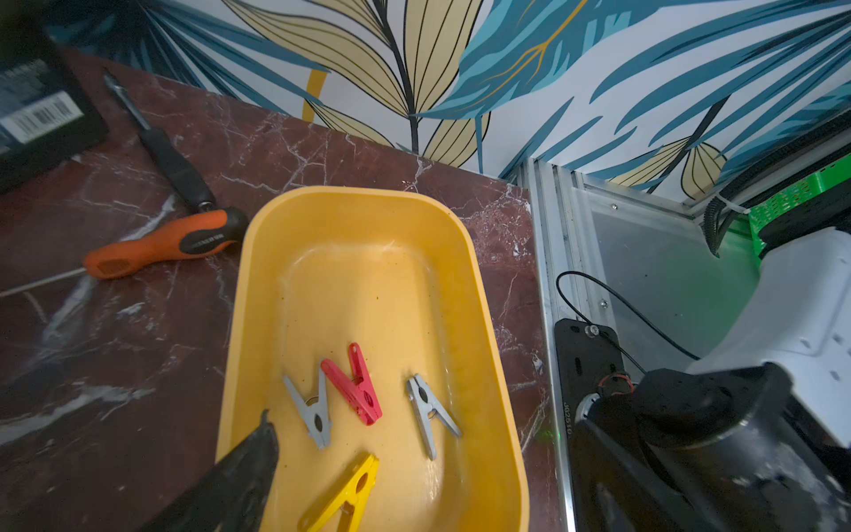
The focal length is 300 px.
Compared with the fingertips, the yellow tray located at (349,193) sits off to the side by 2 in left.
From the wrist cam's viewpoint, getting the tool on the yellow tray located at (349,193) means going up.
Along the gripper's pointing direction, the yellow tray located at (349,193) lies ahead of the fingertips by 7 in.
